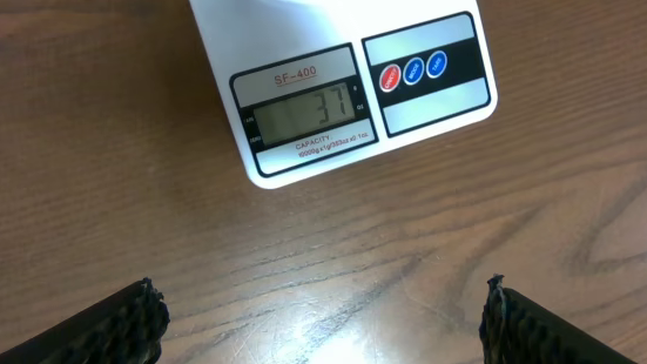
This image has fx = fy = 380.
The scene depth at pixel (563, 226) is 24.5 centimeters.
The vector from pixel (457, 331) to pixel (325, 233) has a length of 10.2 centimeters.
The real-world distance between pixel (398, 174) and pixel (419, 66) is approximately 6.3 centimeters.
From the camera's viewpoint, the closer of pixel (457, 331) and pixel (54, 96) is pixel (54, 96).
